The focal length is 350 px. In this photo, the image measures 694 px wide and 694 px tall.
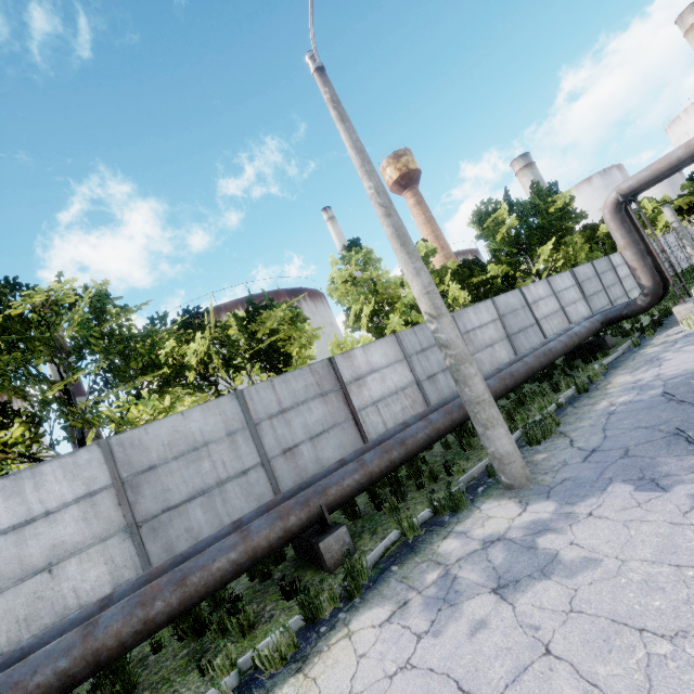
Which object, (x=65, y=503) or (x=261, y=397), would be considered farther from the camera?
(x=261, y=397)

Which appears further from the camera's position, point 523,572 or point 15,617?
point 15,617

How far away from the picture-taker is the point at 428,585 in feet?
14.2

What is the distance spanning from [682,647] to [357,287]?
15.2 meters

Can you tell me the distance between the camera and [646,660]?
97.5 inches

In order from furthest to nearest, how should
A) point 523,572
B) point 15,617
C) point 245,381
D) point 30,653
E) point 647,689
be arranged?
point 245,381, point 15,617, point 30,653, point 523,572, point 647,689

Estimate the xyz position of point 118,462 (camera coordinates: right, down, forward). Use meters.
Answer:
(-4.70, 2.38, 7.15)

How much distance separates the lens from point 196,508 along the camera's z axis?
7.61 metres

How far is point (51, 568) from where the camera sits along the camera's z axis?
6297 mm

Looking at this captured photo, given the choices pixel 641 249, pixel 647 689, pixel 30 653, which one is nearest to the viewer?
pixel 647 689

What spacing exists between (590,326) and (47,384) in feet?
55.3

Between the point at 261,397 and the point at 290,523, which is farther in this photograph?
the point at 261,397

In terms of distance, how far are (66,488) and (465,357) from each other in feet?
26.1

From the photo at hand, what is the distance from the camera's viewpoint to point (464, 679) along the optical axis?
293 centimetres

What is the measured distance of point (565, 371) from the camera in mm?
11609

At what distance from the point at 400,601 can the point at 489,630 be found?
1266mm

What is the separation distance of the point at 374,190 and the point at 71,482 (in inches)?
320

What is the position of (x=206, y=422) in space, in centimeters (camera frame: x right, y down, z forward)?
(-331, 178, 819)

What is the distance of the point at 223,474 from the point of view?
8062 mm

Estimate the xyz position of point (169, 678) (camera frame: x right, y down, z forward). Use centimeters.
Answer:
(-245, 459, 480)

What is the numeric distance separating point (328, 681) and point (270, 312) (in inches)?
408

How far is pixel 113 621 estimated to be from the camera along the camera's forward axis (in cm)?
432

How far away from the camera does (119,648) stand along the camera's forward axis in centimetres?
425
